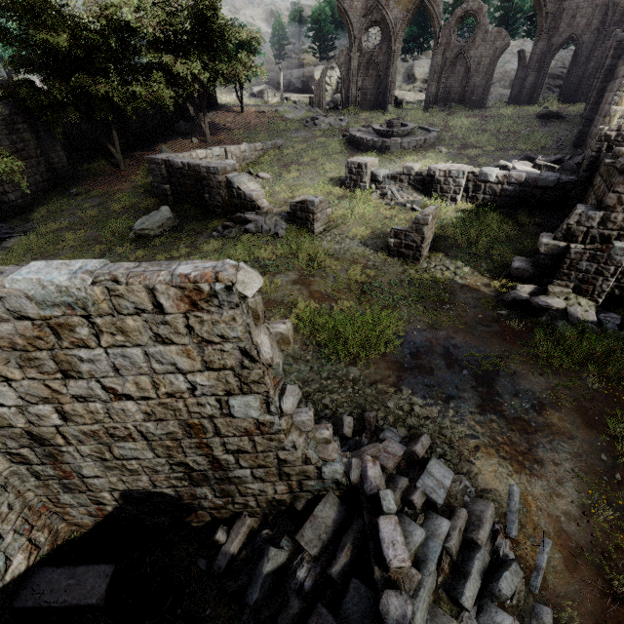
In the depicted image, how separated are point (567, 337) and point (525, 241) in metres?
5.18

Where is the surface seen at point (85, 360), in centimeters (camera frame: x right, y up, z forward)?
(-248, -53, 342)

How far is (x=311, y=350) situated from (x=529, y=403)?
5.42 meters

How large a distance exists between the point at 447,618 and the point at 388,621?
1.08m

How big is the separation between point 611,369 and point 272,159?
22.0 meters

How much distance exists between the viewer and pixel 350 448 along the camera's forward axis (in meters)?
6.36

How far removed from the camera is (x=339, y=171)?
63.8ft

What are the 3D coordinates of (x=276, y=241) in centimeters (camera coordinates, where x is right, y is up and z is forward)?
(-142, 283, 1249)

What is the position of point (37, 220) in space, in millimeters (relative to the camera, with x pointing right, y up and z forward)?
(-15285, 5077, 17375)

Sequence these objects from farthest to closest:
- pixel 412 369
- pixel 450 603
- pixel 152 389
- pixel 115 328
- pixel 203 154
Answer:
pixel 203 154, pixel 412 369, pixel 450 603, pixel 152 389, pixel 115 328

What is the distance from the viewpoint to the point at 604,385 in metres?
7.39

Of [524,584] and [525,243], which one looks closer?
[524,584]

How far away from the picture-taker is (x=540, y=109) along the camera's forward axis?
80.2 feet

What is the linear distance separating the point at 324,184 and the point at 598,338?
13991mm

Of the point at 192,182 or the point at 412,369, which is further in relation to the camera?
the point at 192,182

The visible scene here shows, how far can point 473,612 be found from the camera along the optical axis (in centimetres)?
438

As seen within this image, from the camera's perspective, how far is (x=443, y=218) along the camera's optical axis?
45.2 ft

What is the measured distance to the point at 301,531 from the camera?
499 centimetres

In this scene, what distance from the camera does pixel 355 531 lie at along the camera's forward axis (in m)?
4.79

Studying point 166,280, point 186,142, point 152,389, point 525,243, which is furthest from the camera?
point 186,142

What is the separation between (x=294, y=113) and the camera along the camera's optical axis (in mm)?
32094

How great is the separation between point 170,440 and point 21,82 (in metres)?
26.5

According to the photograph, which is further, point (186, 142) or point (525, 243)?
point (186, 142)
